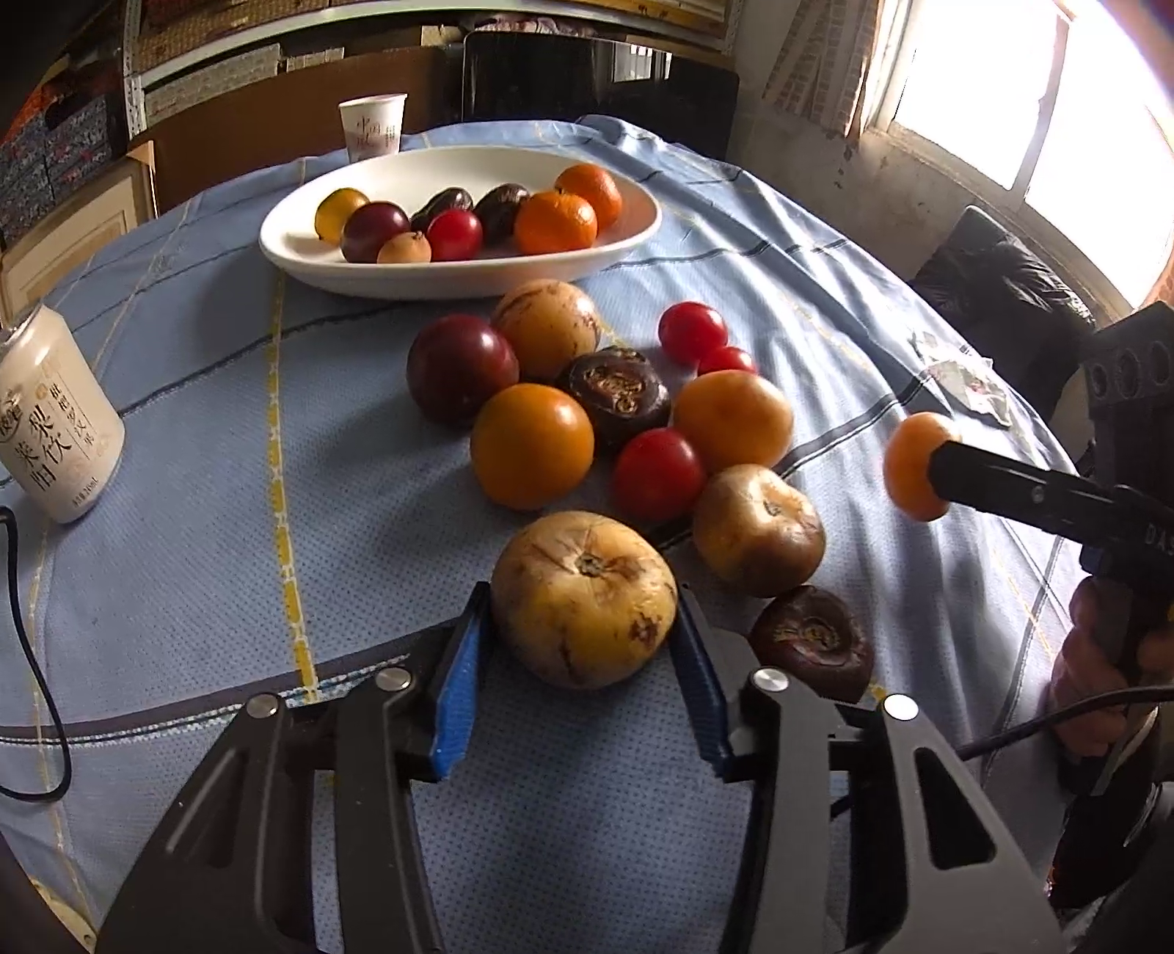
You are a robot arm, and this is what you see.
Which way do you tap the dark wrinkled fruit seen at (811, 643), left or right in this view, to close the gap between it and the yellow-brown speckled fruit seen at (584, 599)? left
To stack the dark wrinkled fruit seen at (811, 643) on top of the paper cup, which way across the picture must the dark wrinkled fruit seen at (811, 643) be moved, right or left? left
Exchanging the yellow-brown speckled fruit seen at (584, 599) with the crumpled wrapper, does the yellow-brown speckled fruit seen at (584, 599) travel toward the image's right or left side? right
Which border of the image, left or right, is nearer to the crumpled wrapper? right
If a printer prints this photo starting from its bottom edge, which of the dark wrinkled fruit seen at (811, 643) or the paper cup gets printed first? the dark wrinkled fruit
